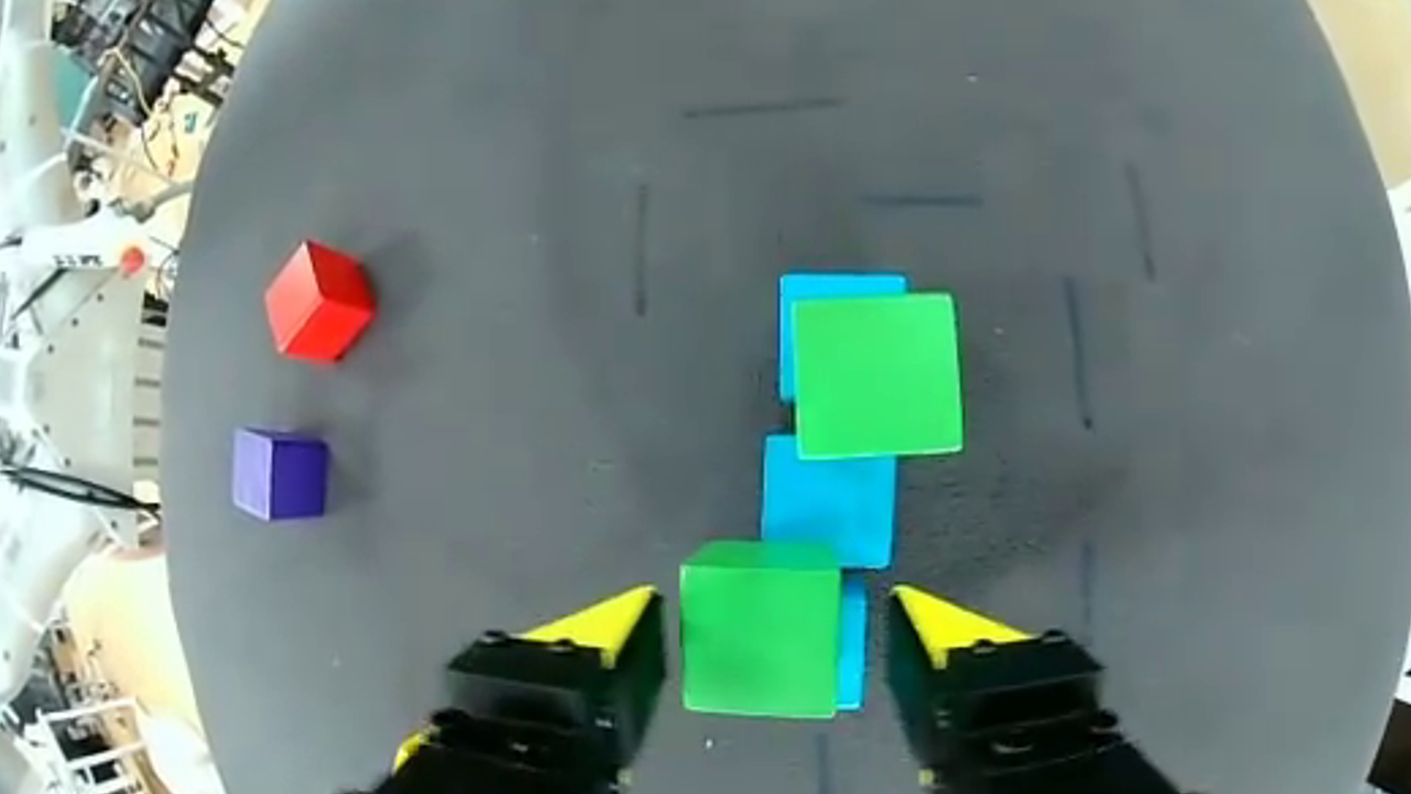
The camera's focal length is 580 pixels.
(1) Pushing the red cube at (322, 292) from its left side in the image, would it travel toward the middle or the edge of the photo?
Solution: the middle
(2) If the red cube at (322, 292) were moved to the other side of the green cube at (876, 354), which way would it travel in the picture, left or right?
Solution: right
